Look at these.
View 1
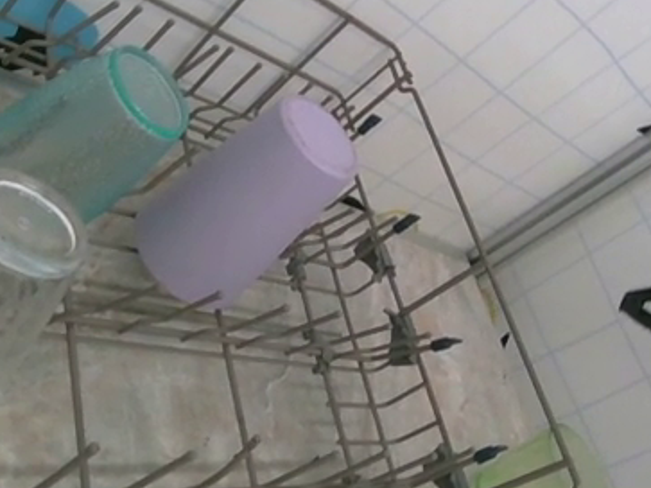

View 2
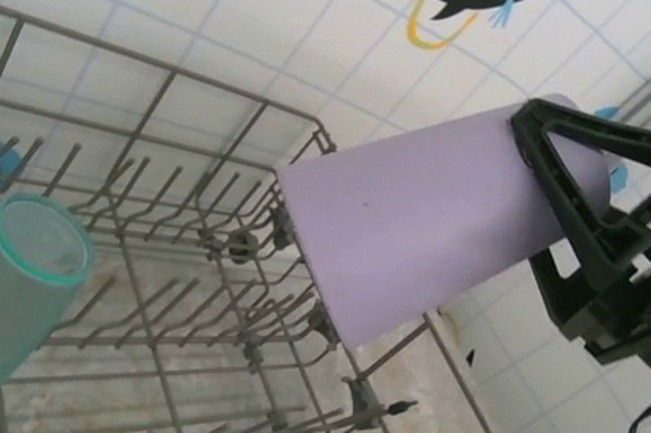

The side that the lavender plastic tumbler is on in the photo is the right.
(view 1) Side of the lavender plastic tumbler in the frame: left.
